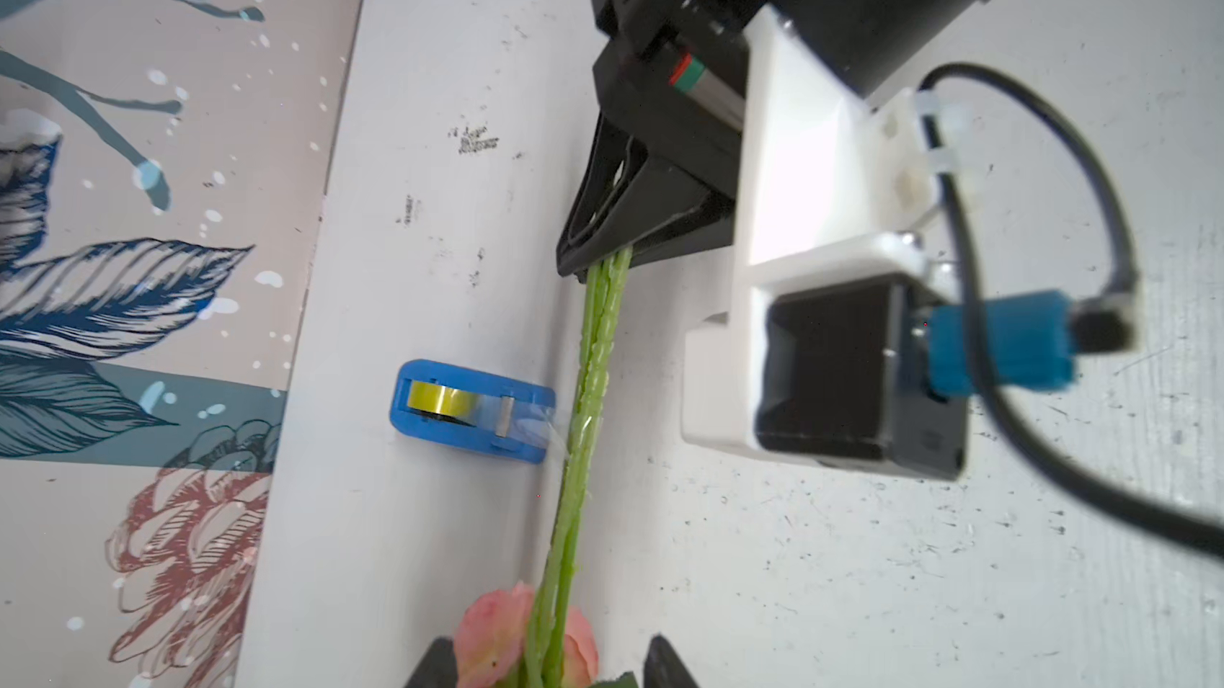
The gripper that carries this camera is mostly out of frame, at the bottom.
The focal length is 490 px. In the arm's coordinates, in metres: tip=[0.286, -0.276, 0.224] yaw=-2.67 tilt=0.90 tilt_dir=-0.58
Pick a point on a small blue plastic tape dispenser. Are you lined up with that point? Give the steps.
Small blue plastic tape dispenser: at (476, 411)
Going straight down, the gripper lands at: (751, 574)
Offset right in the picture ≈ -0.163 m
Offset up in the picture ≈ 0.098 m
Picture right, in the arm's axes = (cos(yaw), sin(yaw)) = (cos(-2.67), sin(-2.67)) = (-0.891, -0.454)
Picture up, in the arm's axes = (-sin(yaw), cos(yaw)) = (0.454, -0.891)
Move = offset right × picture right + offset up × picture up = -0.163 × (-0.891, -0.454) + 0.098 × (0.454, -0.891) = (0.190, -0.013) m
Goal = tip + move = (0.286, -0.276) + (0.190, -0.013) = (0.476, -0.289) m
Length of the move = √(0.190² + (-0.013)²) = 0.190 m
Lined up (within 0.02 m)? 0.190 ≥ 0.02, so no
